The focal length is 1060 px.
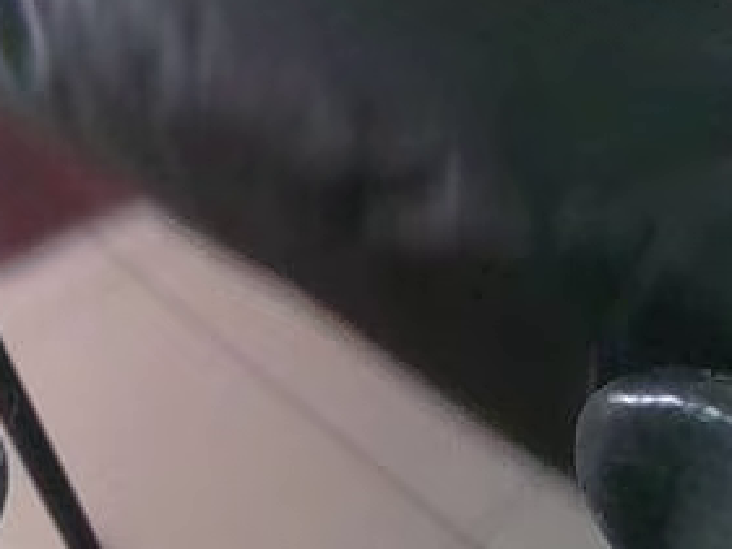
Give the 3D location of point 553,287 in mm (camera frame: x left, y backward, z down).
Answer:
(-25, -149, 2)

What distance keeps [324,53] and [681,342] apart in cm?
9.8

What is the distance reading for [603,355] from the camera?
0.468 ft

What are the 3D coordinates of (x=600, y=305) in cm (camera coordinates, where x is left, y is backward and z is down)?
(-3.0, -14.4, 0.4)

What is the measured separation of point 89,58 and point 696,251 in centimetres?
16.1

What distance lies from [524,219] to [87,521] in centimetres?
87.1

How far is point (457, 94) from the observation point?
0.18 meters

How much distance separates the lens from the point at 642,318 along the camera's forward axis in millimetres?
141

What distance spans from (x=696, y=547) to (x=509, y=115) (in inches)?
4.00

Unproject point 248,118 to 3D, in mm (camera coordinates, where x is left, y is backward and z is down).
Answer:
(24, -210, -31)

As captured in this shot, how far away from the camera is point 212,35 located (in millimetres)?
227

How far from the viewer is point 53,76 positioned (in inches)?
10.45

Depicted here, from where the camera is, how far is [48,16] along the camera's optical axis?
0.876ft

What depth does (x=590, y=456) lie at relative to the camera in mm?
101

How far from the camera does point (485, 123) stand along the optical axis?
177 mm

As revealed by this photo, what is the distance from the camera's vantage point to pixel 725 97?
0.17 m
